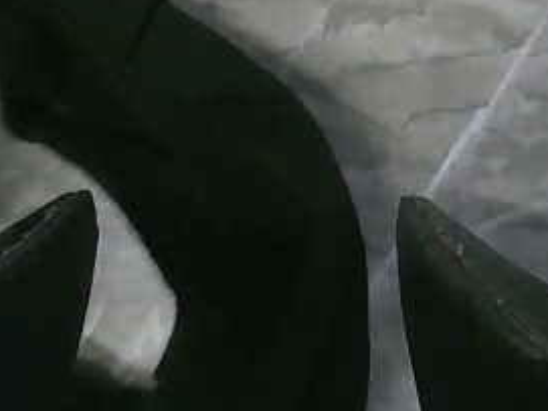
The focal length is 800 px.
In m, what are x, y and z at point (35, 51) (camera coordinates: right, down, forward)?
(-0.052, -0.034, 0.171)

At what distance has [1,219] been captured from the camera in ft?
0.645

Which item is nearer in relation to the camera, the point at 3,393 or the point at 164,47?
the point at 3,393

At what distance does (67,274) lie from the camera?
129 millimetres

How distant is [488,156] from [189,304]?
0.076 m

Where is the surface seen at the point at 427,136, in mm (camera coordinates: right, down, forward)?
(33, -15, 172)

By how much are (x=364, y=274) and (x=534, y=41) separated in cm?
6.0

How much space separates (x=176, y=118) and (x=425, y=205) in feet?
0.174

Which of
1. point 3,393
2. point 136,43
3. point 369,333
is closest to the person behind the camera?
point 3,393

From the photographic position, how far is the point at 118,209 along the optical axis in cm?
18.9

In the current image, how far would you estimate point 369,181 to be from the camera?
0.582 ft

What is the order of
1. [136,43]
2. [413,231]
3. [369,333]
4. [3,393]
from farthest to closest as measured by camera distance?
[369,333] → [136,43] → [413,231] → [3,393]

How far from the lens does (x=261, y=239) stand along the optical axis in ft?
0.535

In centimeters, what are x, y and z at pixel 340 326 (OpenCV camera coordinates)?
(1.3, 2.4, 16.4)

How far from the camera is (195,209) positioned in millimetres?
169

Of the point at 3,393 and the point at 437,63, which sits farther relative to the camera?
the point at 437,63

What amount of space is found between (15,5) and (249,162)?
61mm

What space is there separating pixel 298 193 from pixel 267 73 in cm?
2.6

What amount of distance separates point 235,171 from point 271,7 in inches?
1.54

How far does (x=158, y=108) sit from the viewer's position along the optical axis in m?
0.159

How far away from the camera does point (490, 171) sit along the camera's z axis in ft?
0.565

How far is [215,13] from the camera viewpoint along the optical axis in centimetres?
17.4
